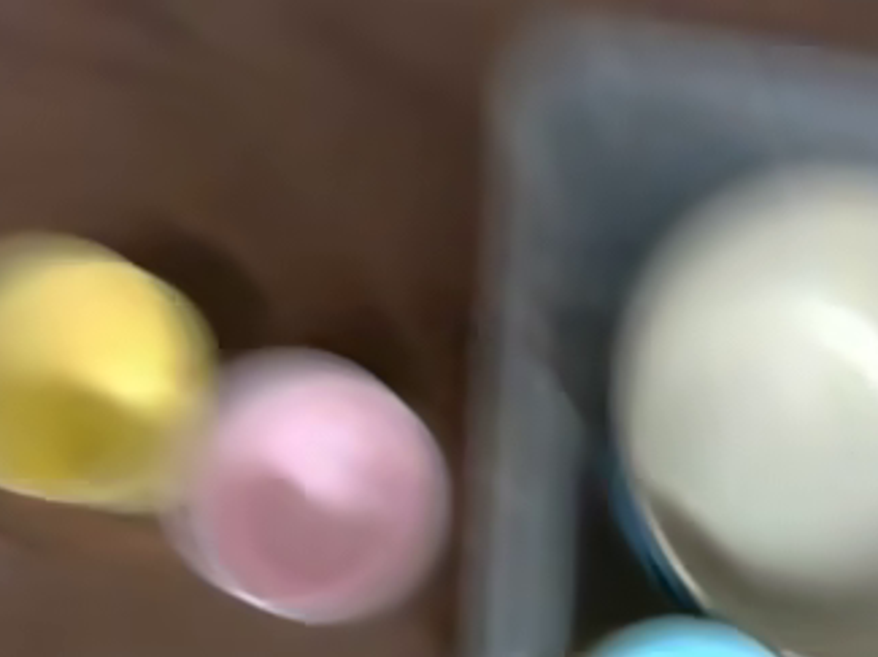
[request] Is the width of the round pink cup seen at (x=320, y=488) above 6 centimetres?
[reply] yes
